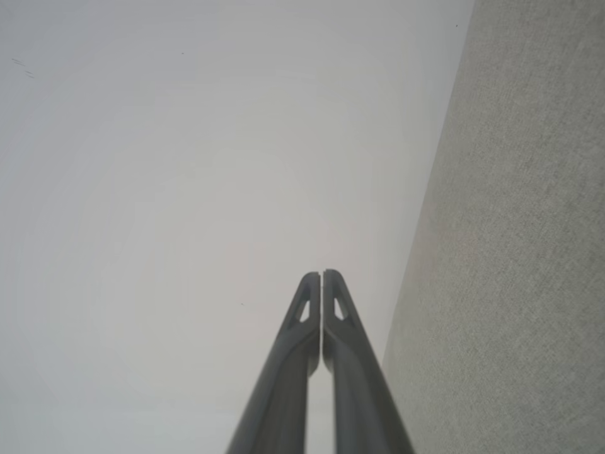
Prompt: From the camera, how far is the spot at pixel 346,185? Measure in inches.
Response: Depth: 21.6 inches.

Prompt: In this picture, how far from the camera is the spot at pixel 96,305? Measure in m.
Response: It's about 0.659 metres away.

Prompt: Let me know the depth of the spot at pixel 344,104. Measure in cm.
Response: It's 49.1 centimetres away.

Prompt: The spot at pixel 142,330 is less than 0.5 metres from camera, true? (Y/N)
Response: N

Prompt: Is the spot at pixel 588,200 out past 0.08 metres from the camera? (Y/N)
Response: Y

